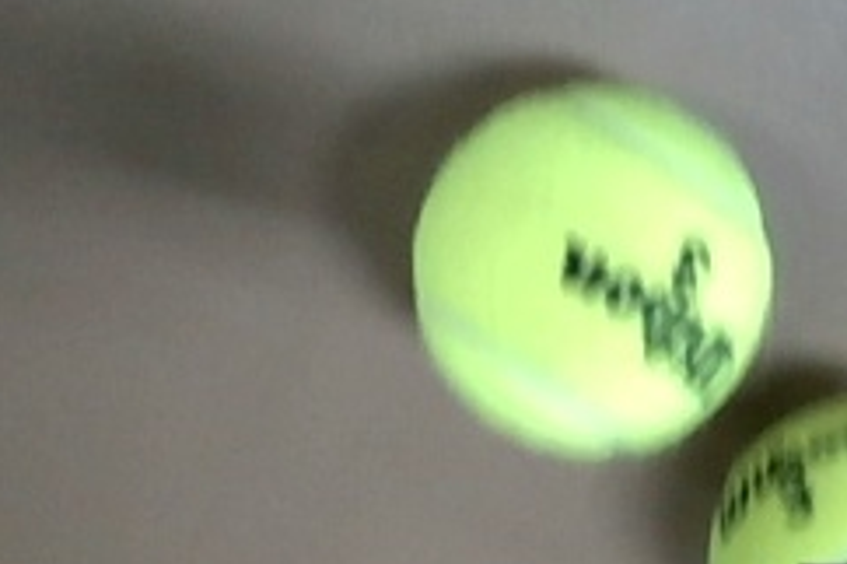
How wide is the yellow-green tennis ball at (x=593, y=274), for grasping purposes?
Answer:
63 millimeters
